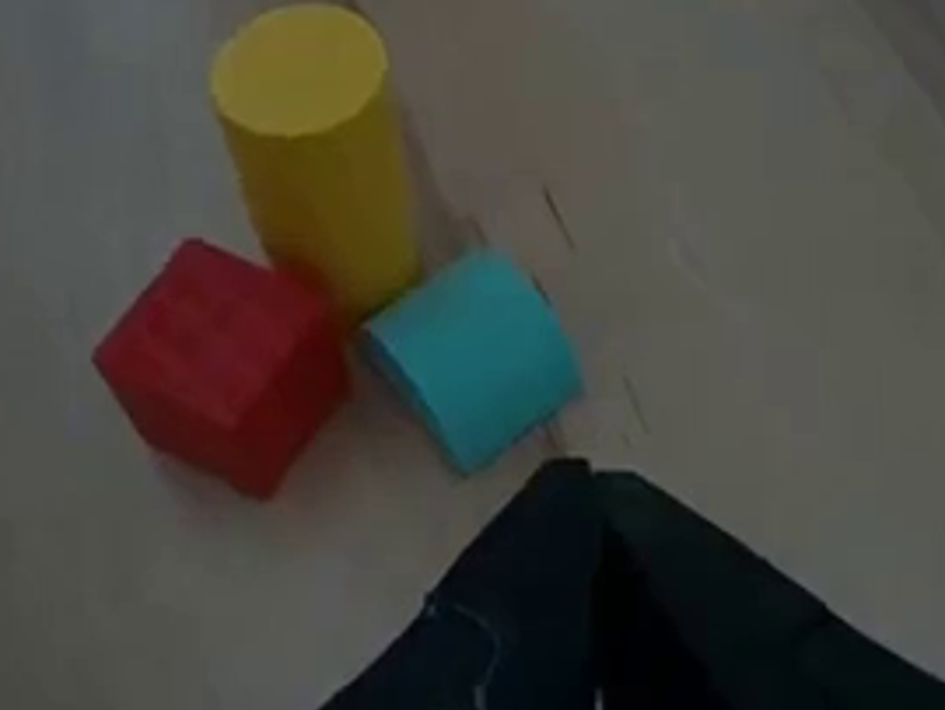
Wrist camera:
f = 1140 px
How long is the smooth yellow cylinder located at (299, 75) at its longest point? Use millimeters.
56 millimeters.
